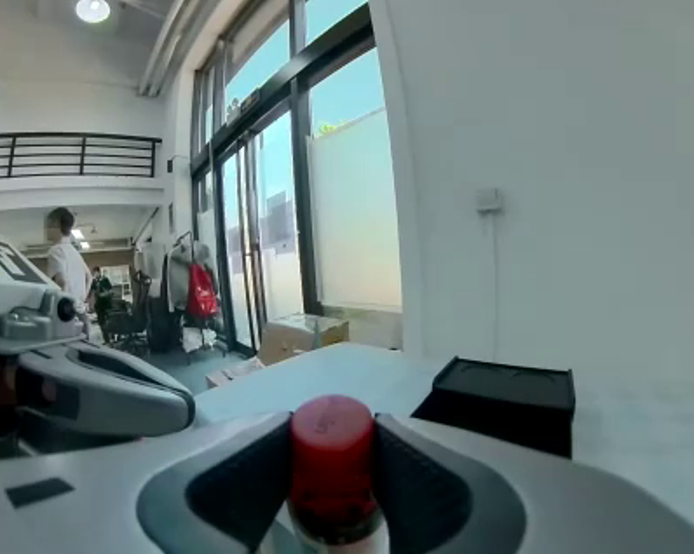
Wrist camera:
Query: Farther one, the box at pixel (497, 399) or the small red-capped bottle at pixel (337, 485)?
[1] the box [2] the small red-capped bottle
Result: 1
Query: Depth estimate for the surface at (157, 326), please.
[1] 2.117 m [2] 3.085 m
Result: 2
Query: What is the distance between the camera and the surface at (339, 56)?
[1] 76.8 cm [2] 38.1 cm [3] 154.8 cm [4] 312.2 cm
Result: 3
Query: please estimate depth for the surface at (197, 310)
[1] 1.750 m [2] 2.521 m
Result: 2
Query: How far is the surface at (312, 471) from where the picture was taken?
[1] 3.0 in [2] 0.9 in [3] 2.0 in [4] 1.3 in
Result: 1
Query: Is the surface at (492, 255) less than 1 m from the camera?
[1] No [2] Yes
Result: 2
